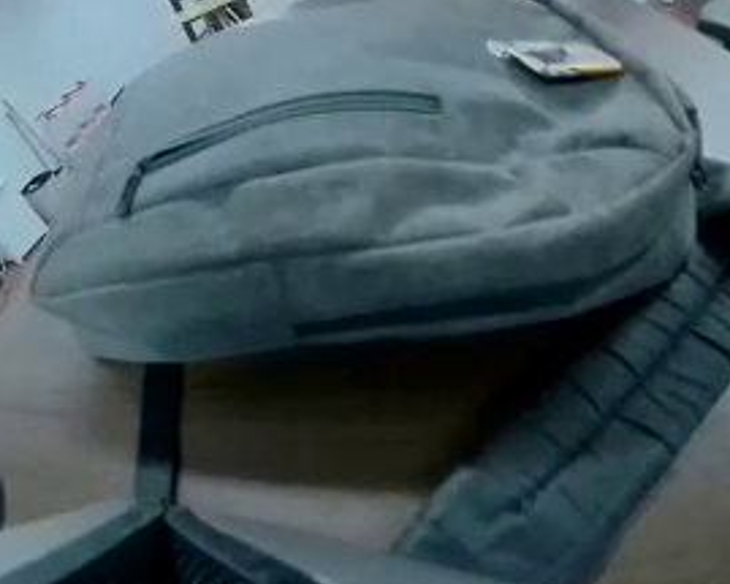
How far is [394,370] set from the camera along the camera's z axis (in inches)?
8.79

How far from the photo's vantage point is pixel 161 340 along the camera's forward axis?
20.9 cm

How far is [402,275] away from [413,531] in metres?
0.11

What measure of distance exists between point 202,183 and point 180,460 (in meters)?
0.15

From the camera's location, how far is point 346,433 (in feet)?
0.67

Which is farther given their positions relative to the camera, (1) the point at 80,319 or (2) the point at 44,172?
(2) the point at 44,172

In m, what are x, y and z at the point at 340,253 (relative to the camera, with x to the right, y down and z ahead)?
(-0.010, -0.016, 0.179)

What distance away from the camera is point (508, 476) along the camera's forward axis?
177mm

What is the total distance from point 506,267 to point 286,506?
0.14m

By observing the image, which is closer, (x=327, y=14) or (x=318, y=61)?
(x=318, y=61)

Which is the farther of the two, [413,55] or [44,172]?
[44,172]

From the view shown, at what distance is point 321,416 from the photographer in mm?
211

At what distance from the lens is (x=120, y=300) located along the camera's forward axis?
195mm

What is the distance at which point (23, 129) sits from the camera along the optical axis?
1.94m

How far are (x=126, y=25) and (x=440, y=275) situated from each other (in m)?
4.60

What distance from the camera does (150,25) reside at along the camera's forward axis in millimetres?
3448

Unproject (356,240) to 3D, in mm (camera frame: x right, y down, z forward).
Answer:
(-3, -22, 179)
